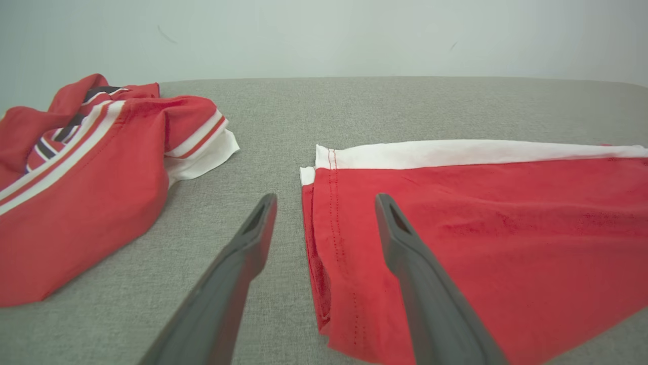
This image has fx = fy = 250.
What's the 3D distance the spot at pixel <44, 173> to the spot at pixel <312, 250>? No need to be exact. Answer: The distance is about 178 mm.
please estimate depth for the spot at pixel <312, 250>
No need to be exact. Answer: I'd estimate 159 mm.
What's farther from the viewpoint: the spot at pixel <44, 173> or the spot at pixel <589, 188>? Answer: The spot at pixel <589, 188> sits farther back.
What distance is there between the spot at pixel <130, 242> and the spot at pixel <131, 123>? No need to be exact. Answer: Looks like 80 mm.
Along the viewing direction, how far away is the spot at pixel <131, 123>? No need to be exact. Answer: About 162 mm from the camera.
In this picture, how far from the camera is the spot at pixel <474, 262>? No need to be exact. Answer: Somewhere near 146 mm.
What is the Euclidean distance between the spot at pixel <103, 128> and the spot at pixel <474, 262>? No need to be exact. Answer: The distance is about 251 mm.
